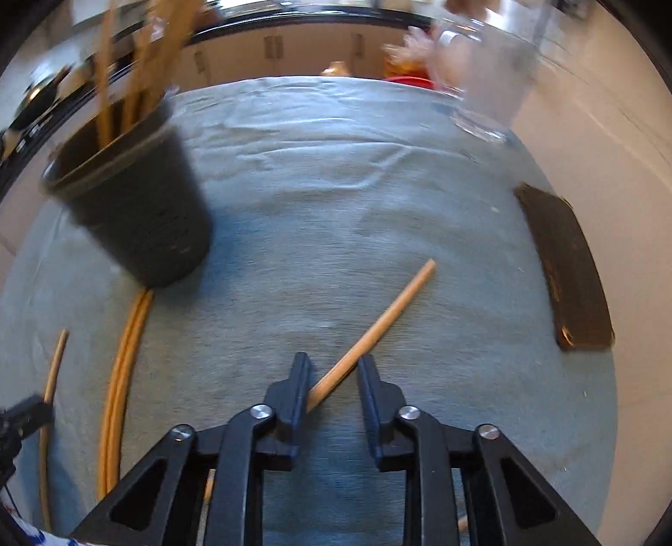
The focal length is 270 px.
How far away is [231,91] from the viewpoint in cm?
30.3

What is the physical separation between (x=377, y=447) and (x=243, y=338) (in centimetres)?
9.0

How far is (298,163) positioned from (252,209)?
0.060m

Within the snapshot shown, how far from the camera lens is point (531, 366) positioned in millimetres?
124

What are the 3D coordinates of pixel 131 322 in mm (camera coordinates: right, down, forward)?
(-127, 28, 126)

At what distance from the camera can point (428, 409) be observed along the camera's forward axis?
113 millimetres

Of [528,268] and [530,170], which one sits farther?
[530,170]

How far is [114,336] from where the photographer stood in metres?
0.123

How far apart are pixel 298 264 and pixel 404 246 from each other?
0.067 metres

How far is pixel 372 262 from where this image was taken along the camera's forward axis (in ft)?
0.511

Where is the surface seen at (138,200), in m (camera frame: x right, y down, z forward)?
(-0.089, -0.035, 0.092)

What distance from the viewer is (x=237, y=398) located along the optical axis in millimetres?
113

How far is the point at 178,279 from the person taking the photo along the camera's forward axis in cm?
14.6

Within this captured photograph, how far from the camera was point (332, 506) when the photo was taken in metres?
0.087

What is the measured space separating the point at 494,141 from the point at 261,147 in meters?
0.271

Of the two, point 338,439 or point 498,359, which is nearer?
point 338,439

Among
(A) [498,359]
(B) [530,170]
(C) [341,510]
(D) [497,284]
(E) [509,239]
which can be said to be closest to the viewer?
(C) [341,510]
